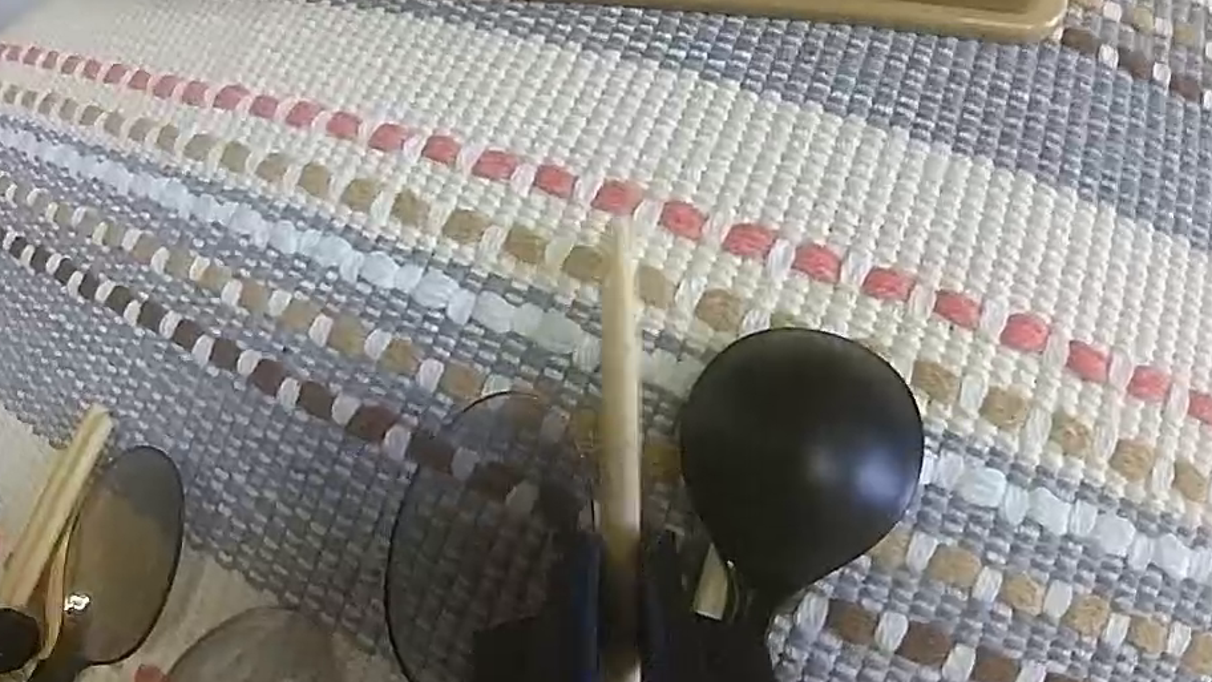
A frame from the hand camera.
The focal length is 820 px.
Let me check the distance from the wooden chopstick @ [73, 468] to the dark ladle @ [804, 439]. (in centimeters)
16
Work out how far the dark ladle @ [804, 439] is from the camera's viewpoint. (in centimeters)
12
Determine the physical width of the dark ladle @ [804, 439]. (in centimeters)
4
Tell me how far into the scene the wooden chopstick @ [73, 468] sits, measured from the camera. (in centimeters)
16
